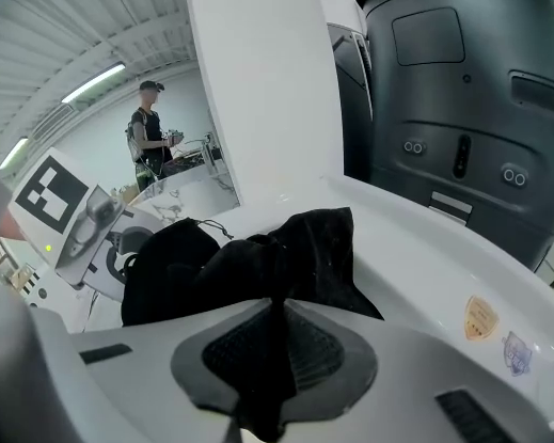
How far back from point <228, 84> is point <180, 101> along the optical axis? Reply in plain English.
From the viewpoint, point <180, 101> is farther than point <228, 84> by approximately 2.09 meters.
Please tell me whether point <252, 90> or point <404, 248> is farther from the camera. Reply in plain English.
Given point <252, 90> and point <404, 248>, the farther one from the lens is point <252, 90>.
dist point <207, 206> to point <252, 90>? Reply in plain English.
As the crow flies, point <207, 206> to point <252, 90> is 0.45 meters.
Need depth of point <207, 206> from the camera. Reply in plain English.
Point <207, 206> has a depth from the camera of 0.57 meters.
